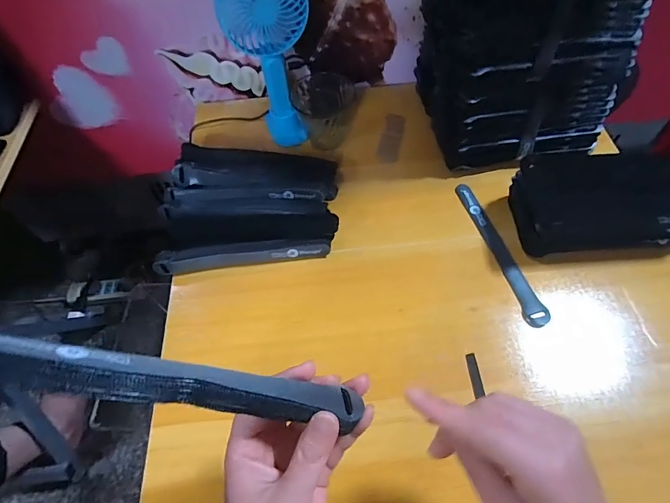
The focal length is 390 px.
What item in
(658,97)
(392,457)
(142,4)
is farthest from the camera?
(658,97)

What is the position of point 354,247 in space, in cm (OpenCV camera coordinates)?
(2.4, -0.5, 47.7)

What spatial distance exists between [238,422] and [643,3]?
0.588 m

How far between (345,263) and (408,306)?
8.9cm

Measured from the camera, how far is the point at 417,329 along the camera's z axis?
0.421 m

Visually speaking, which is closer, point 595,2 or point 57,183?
point 595,2

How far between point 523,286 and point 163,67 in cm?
64.2

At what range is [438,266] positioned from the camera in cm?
45.5

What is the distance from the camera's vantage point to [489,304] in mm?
427

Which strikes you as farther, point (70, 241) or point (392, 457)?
point (70, 241)

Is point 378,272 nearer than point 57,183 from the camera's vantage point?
Yes

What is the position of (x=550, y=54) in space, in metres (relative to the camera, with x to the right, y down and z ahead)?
(0.247, -0.224, 0.439)

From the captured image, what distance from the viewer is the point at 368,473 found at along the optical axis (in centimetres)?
36.0

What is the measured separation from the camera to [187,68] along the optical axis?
0.663 metres

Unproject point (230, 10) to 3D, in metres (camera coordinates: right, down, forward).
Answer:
(-0.124, -0.289, 0.474)

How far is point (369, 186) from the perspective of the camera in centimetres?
54.0

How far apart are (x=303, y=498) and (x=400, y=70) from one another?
0.659 m

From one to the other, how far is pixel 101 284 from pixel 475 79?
1.046m

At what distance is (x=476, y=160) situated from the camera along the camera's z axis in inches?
20.39

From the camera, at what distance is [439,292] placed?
1.437 feet

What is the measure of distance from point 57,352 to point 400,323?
317mm

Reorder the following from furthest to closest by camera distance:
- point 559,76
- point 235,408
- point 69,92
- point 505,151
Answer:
point 69,92, point 505,151, point 559,76, point 235,408

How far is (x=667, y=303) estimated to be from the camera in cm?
43.6
